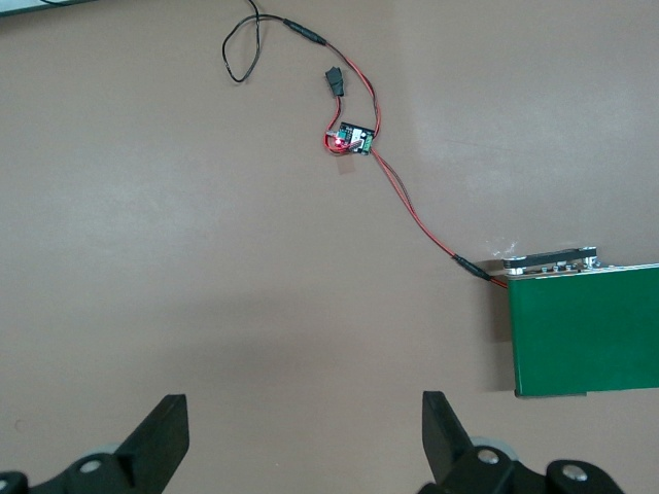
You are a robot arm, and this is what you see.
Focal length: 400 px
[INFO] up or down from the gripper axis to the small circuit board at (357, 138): up
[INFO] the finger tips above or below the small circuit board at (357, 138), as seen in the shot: below
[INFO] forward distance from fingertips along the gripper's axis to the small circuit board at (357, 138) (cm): 40.5
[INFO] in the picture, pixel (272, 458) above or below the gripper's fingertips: below
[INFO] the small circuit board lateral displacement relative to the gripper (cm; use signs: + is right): +4.4
